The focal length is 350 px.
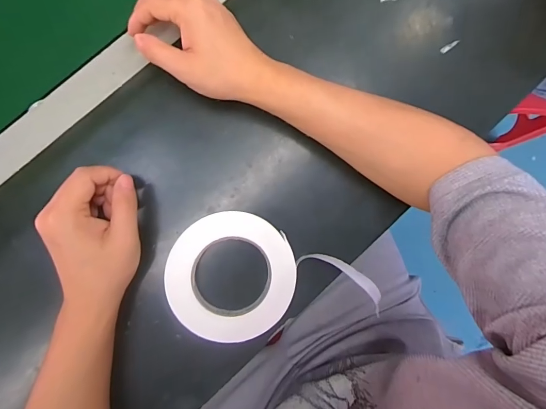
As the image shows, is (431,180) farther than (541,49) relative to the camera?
No

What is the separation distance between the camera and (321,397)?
1.386 ft

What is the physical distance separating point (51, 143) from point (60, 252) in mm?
133

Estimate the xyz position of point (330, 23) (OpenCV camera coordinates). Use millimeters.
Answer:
(64, -204, 398)

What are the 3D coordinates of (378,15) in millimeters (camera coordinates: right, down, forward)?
(119, -215, 401)

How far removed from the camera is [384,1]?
1.306 ft

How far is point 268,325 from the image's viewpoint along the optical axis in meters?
0.364

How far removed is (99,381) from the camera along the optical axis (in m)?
0.325

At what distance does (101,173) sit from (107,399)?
0.701 ft

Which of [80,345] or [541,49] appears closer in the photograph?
[80,345]

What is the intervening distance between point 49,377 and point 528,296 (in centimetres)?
38.9

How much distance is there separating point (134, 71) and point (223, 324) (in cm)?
27.9

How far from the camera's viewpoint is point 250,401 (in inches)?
21.78

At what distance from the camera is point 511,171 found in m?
0.311

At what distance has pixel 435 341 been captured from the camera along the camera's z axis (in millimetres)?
510

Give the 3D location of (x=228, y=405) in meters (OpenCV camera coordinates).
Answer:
(-0.070, 0.321, 0.563)

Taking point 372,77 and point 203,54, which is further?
point 372,77

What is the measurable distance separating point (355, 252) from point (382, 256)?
0.728ft

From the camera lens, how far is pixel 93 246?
304mm

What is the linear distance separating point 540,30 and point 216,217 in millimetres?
435

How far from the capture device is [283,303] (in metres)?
0.368

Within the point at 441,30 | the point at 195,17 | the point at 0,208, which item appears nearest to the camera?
the point at 195,17

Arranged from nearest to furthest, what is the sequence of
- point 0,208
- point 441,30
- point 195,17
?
point 195,17 → point 0,208 → point 441,30
